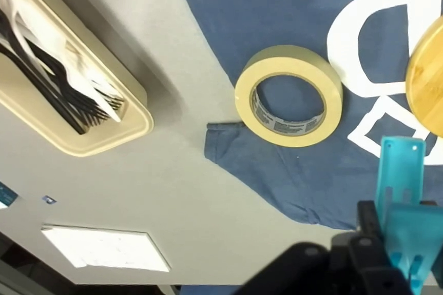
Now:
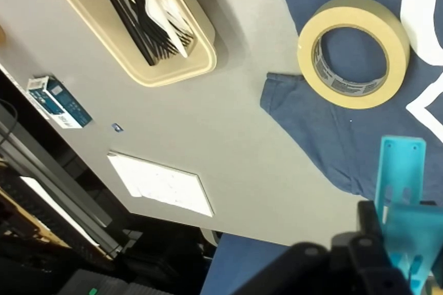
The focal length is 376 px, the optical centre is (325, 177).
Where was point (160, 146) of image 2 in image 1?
[101, 211]
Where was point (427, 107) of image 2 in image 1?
[367, 135]
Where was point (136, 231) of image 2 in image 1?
out of view
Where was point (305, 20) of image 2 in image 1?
[239, 73]
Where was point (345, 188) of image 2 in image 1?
[302, 220]
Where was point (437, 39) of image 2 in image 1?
[365, 74]
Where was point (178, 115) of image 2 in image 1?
[118, 177]
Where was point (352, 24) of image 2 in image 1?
[285, 71]
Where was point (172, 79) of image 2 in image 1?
[107, 146]
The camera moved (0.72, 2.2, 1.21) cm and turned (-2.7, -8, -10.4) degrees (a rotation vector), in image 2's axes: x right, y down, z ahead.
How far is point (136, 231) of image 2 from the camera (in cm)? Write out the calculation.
Same point in image 1: out of view, so can't triangulate
Depth ≈ 244.0 cm
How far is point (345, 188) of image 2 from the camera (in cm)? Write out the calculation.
Same point in image 1: (302, 220)
Lens distortion: small
Without the rotation = (302, 220) rotated by (2.7, 8, 10.4) degrees = (349, 202)
Disparity in y = 202 − 188 = 14 px
Pixels from centre = 202 − 177 = 25 px
Depth = (focal length × move down − pixels from centre × move ahead) / disparity = (376 × 2.2 − 25 × 1.21) / 14 = (827.2 − 30.25) / 14 = 796.95 / 14 = 56.9 cm
